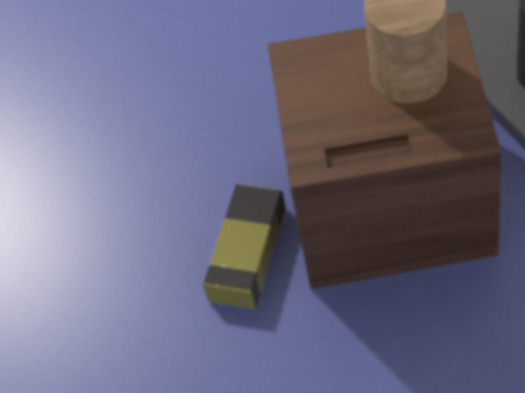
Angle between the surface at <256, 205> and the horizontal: 0 degrees
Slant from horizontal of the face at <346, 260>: 90 degrees
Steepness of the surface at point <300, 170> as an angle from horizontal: 0 degrees
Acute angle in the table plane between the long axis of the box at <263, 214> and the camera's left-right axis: 75 degrees
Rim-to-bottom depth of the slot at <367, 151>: 0.3 cm
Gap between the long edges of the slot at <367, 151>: 1.0 cm
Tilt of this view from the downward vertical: 34 degrees
